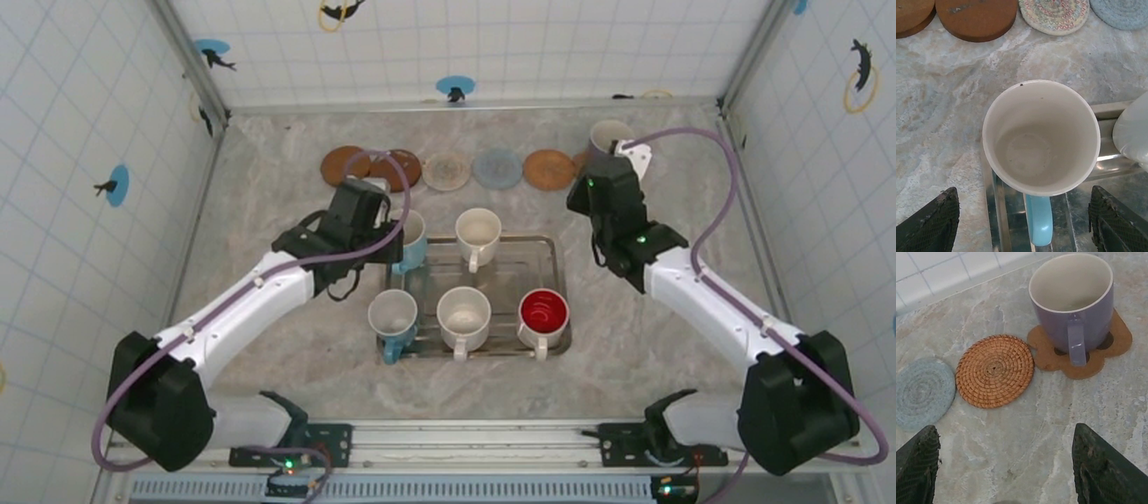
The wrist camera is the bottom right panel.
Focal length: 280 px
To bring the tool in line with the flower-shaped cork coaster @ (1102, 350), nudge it right.
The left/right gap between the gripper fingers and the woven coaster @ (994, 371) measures 0.5 inches to the left.
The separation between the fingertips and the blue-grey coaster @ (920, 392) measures 11.8 inches.
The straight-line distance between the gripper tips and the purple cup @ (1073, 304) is 11.7 inches.
